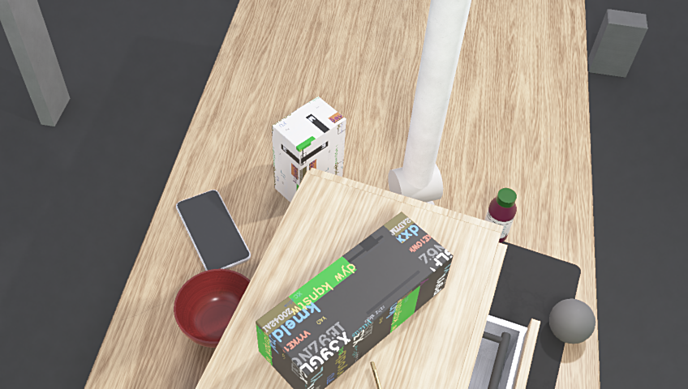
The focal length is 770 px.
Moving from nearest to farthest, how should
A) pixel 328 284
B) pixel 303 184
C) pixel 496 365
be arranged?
pixel 328 284 < pixel 496 365 < pixel 303 184

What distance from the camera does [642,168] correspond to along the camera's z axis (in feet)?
7.78

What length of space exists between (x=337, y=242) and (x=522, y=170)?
0.58 meters

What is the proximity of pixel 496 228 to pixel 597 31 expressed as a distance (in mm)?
2070

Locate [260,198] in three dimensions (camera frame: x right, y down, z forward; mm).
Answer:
(-141, 8, 1309)

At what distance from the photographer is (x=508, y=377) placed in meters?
1.01

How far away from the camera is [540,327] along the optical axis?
3.873 ft

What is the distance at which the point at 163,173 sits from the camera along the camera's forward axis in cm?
227.9

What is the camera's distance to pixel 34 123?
2379mm

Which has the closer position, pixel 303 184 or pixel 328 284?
pixel 328 284

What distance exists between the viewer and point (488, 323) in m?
1.06

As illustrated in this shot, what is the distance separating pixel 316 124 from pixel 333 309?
48.5 centimetres

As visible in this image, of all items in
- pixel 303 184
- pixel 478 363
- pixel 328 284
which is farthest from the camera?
pixel 478 363

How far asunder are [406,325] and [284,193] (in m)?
0.51

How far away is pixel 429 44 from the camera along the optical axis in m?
0.97

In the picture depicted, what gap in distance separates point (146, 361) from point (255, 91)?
22.54 inches

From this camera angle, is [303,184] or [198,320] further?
[198,320]

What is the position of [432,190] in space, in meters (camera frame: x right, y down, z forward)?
(0.137, -0.007, 1.196)

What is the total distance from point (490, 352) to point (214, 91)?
713 millimetres

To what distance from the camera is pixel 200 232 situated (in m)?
1.25

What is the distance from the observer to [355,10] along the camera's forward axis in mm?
1625

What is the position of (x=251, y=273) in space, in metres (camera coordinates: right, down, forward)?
(-0.147, 0.125, 1.218)

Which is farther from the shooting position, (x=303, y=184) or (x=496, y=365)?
(x=303, y=184)
